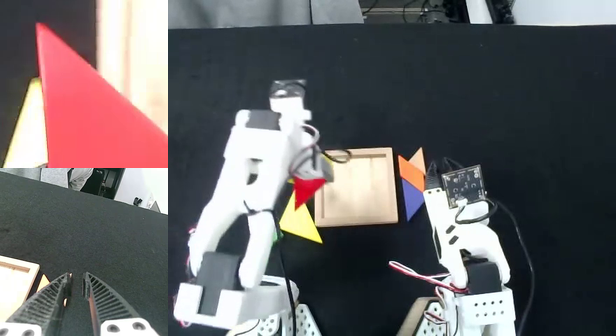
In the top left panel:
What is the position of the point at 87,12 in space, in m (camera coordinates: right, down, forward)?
(0.001, -0.029, 0.163)

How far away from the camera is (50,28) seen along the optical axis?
16.5 cm

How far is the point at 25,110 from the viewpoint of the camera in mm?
172

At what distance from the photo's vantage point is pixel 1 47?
16.7 centimetres

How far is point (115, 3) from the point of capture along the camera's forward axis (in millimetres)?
154

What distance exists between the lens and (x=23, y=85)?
173mm

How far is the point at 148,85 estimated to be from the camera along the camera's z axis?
17.3 centimetres

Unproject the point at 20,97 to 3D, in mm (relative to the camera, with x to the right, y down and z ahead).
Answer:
(-28, 6, 175)

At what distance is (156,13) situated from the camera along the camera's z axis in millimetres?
162

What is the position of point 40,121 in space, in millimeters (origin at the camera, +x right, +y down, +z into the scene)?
(-19, 17, 175)

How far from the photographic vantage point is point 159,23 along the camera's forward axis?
0.163 m

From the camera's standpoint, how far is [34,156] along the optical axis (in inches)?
7.15
